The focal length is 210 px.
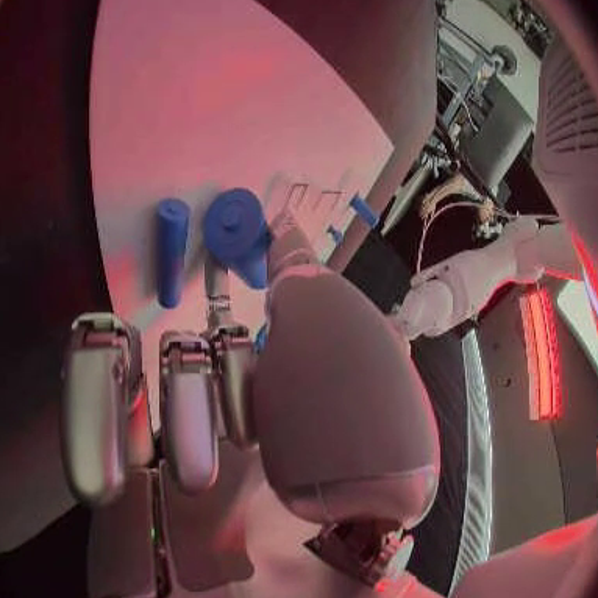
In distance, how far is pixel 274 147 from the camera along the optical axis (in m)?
0.11

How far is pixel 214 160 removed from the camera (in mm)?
86

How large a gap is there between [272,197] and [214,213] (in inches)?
1.97

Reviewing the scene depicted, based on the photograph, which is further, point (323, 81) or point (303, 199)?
point (303, 199)

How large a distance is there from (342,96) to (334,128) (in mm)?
23

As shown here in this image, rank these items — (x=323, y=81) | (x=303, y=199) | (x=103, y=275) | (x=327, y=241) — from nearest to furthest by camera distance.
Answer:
(x=103, y=275), (x=323, y=81), (x=303, y=199), (x=327, y=241)

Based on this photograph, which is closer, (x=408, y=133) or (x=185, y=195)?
(x=185, y=195)

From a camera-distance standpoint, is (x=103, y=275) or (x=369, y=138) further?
(x=369, y=138)

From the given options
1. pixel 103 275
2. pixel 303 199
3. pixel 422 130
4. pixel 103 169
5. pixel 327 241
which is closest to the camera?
pixel 103 169

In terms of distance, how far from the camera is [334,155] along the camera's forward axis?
0.563ft

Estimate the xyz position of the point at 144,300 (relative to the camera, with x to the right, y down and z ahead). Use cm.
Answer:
(-8.8, 0.0, 9.9)

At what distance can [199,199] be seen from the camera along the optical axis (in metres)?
0.09

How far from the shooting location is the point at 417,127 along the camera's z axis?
0.35 meters

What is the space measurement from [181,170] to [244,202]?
3.8 cm

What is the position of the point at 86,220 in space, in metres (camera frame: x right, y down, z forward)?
(-0.081, -0.026, 0.052)

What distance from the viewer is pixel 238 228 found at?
10.7cm

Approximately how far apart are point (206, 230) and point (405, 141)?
1.358 feet

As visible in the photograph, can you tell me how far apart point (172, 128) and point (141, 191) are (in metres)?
0.02

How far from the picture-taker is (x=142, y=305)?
10.0cm

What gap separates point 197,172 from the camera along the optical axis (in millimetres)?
82

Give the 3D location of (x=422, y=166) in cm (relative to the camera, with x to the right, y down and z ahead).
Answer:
(99.2, -82.7, 140.8)

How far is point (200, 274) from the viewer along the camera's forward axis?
13.0 centimetres

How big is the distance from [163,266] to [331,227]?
0.739 ft
